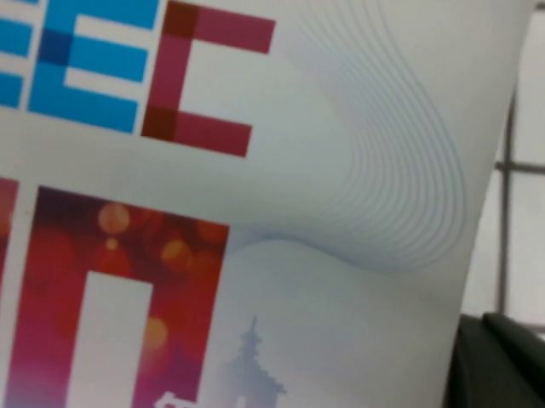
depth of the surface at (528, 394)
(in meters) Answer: 0.083
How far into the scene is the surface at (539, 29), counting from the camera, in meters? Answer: 0.147
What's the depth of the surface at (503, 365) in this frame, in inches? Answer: 3.6
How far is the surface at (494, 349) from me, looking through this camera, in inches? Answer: 3.8
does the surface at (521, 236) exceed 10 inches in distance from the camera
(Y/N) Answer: N
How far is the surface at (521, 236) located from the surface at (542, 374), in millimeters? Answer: 66
